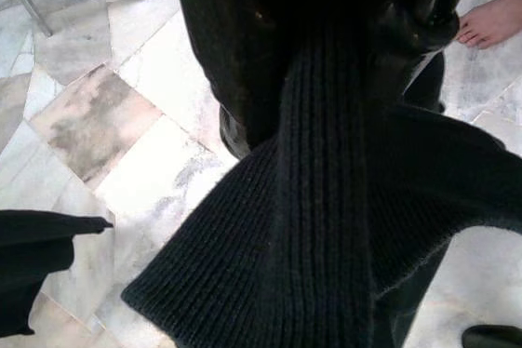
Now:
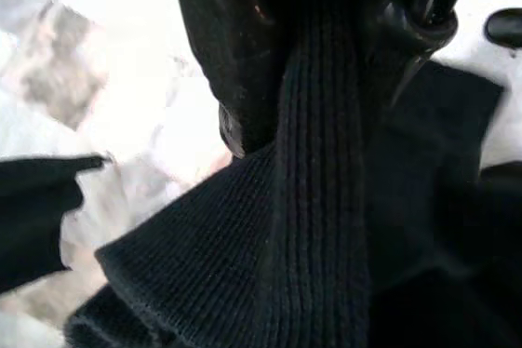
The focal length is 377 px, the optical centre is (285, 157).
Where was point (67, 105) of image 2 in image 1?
[86, 159]
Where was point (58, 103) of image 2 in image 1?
[78, 155]
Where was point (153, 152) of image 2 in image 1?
[155, 223]
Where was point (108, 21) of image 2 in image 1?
[148, 94]
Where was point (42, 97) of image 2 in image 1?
[65, 146]
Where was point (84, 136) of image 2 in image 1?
[93, 191]
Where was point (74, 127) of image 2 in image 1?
[86, 181]
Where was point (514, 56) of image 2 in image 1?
hidden
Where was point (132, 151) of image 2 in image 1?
[134, 218]
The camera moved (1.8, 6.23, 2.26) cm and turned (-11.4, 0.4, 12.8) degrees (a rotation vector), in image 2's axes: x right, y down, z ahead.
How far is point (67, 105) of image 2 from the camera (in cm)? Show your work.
Same point in image 1: (86, 159)
Lens distortion: small
Corrected for the turn = (86, 159) rotated by (11.4, -0.4, -12.8) degrees = (78, 129)
Parallax in y = 129 - 105 = 24 px
Pixels from centre = 129 - 157 = -28 px
Depth = (focal length × move down - pixels from centre × move ahead) / parallax = (377 × 6.23 - (-28) × 2.26) / 24 = (2348.71 - (-63.28)) / 24 = 2411.99 / 24 = 100.5 cm
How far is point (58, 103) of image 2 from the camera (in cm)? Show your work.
Same point in image 1: (78, 155)
Lens distortion: small
Corrected for the turn = (78, 155) rotated by (11.4, -0.4, -12.8) degrees = (69, 127)
Parallax in y = 127 - 103 = 24 px
Pixels from centre = 127 - 157 = -30 px
Depth = (focal length × move down - pixels from centre × move ahead) / parallax = (377 × 6.23 - (-30) × 2.26) / 24 = (2348.71 - (-67.8)) / 24 = 2416.51 / 24 = 100.7 cm
